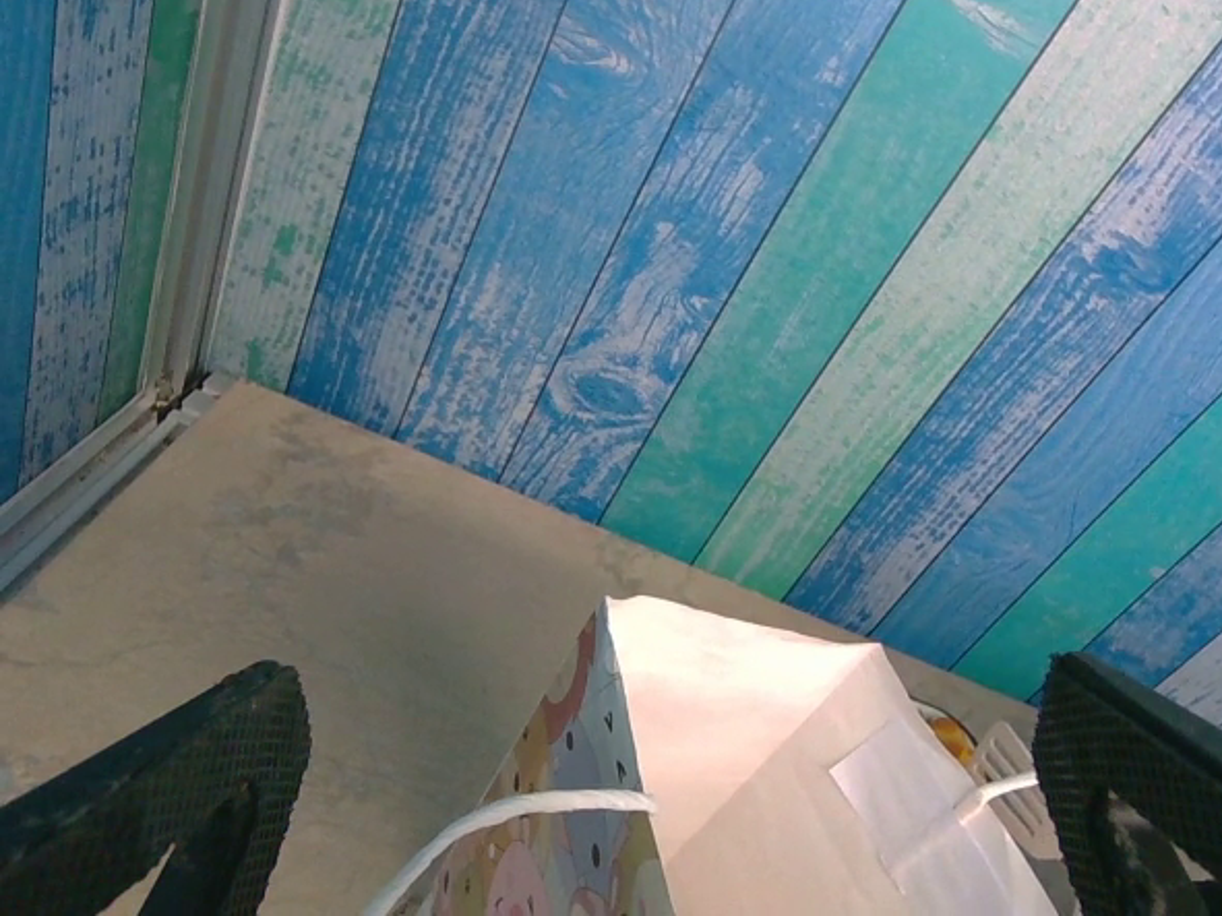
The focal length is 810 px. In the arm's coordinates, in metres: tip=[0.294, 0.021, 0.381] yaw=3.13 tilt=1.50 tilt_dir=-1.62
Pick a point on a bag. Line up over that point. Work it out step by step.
Bag: at (807, 751)
Going straight down, the gripper lands: below the picture
Error right in the picture ≈ 0.138 m
Error up in the picture ≈ 0.141 m
Picture right, in the arm's axes = (cos(yaw), sin(yaw)) = (cos(3.13), sin(3.13)) = (-1.000, 0.012)
Picture up, in the arm's axes = (-sin(yaw), cos(yaw)) = (-0.012, -1.000)
Move = error right * picture right + error up * picture up = 0.138 * (-1.000, 0.012) + 0.141 * (-0.012, -1.000) = (-0.140, -0.139) m
Target = tip + move = (0.294, 0.021) + (-0.140, -0.139) = (0.154, -0.118) m
Length of the move = sqrt((-0.140)^2 + (-0.139)^2) = 0.197 m
Already lined up (within 0.02 m)? 0.197 >= 0.02, so no
